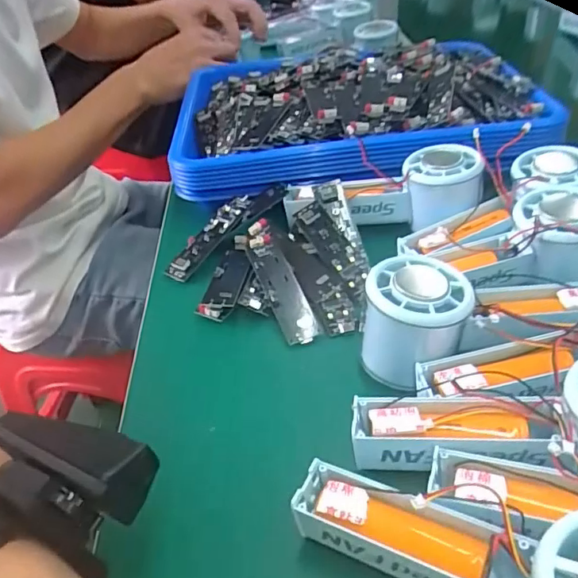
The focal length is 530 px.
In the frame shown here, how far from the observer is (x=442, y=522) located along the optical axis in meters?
0.22

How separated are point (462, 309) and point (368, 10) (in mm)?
711

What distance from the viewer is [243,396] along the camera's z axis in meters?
0.47

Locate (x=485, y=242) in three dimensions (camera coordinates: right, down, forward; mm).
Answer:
(130, -31, 351)

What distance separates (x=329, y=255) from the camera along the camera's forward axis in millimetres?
389

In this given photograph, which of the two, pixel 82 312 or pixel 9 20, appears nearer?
pixel 9 20

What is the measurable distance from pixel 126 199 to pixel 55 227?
0.556 feet

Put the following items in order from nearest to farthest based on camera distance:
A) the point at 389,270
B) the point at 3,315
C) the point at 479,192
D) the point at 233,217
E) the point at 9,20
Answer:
the point at 389,270 → the point at 479,192 → the point at 233,217 → the point at 9,20 → the point at 3,315

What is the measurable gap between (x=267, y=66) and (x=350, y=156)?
23.2 cm

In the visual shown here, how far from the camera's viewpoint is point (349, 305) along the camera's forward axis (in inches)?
14.36

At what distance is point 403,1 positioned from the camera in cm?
128.4

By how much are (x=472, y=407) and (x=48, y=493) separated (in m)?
0.19

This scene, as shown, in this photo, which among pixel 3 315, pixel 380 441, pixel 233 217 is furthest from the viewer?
pixel 3 315

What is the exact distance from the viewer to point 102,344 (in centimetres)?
72.2

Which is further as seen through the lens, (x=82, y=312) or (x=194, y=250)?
(x=82, y=312)

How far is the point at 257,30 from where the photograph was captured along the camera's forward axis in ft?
2.45

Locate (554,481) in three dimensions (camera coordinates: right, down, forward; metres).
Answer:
(0.113, 0.082, 0.225)

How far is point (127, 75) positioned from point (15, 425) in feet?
1.63

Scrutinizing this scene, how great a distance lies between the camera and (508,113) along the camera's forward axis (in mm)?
459

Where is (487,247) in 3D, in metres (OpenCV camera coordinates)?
(0.131, -0.027, 0.348)

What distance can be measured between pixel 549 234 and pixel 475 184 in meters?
0.08

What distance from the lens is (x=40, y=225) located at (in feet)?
2.15

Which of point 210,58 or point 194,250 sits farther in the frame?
point 210,58
